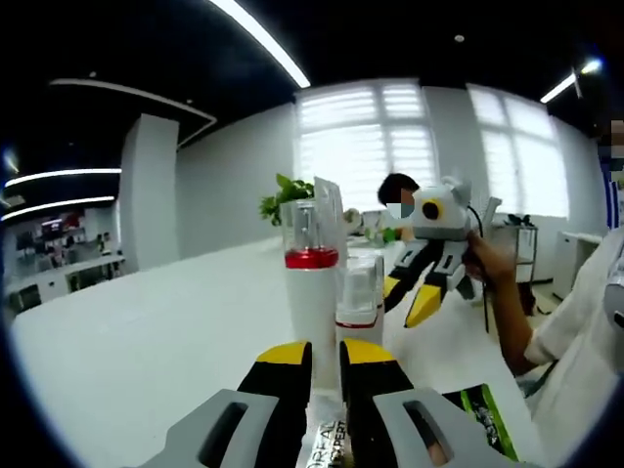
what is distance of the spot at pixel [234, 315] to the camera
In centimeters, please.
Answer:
32.9
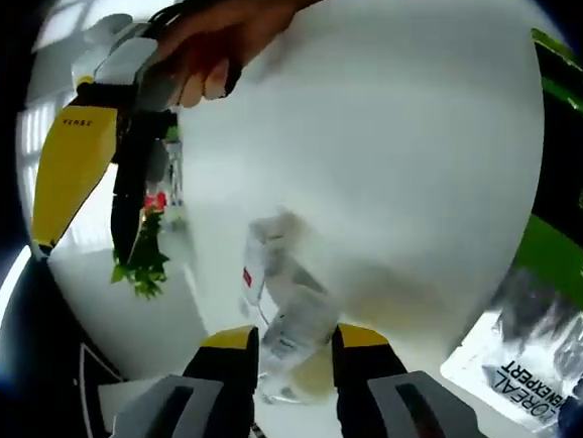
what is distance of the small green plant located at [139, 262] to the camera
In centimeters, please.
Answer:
60.8
